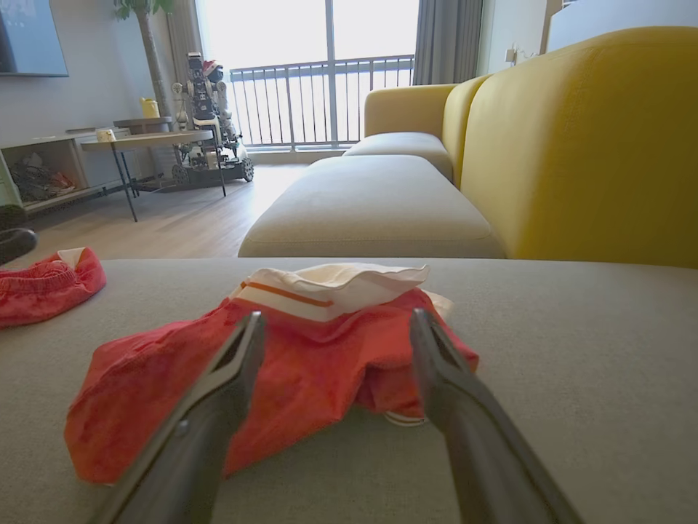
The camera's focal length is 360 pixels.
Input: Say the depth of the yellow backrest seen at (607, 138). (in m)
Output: 0.585 metres.
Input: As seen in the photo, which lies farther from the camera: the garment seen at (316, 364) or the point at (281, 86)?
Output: The point at (281, 86), by depth.
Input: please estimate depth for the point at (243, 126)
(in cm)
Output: The depth is 411.3 centimetres.
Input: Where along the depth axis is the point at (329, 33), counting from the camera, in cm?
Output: 369.1 centimetres.
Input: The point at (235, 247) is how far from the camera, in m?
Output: Roughly 1.709 metres from the viewpoint.
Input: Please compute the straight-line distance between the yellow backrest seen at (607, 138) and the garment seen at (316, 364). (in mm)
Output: ~615 millimetres
